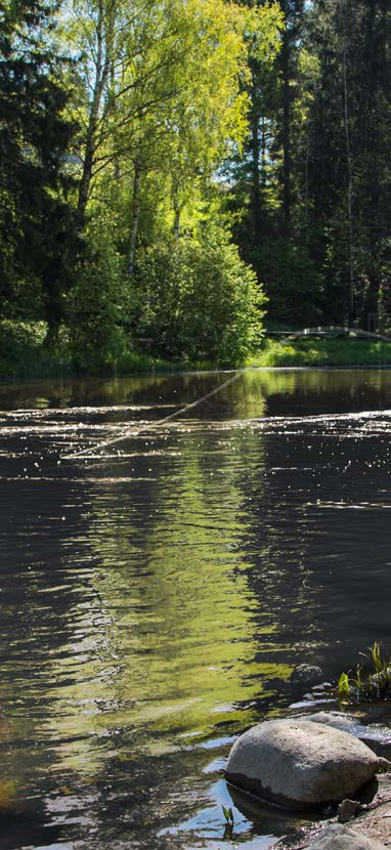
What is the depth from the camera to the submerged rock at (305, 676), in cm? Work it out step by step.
Opposite edges: (289, 676), (322, 676)
True span across the view ~ 18.6 cm
Span in pixels = 322 - 289 = 33 px
Focal length ~ 1050 px
Depth = focal length * true span / span in pixels = 1050 * 18.6 / 33 = 591.8 cm
